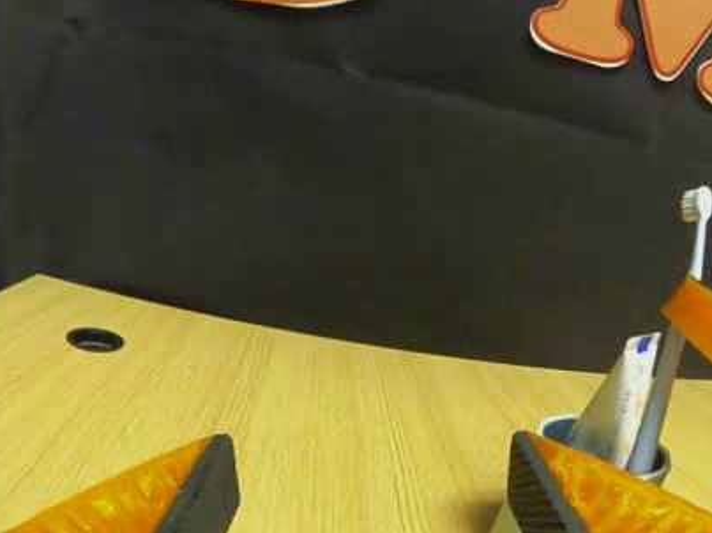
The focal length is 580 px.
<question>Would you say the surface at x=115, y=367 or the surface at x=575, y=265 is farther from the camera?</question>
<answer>The surface at x=575, y=265 is the more distant one.</answer>
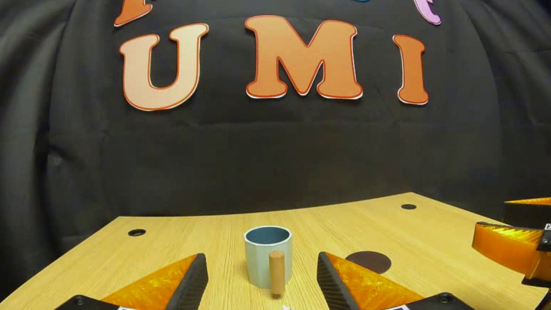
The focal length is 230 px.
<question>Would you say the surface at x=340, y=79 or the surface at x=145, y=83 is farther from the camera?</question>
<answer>The surface at x=340, y=79 is the more distant one.</answer>
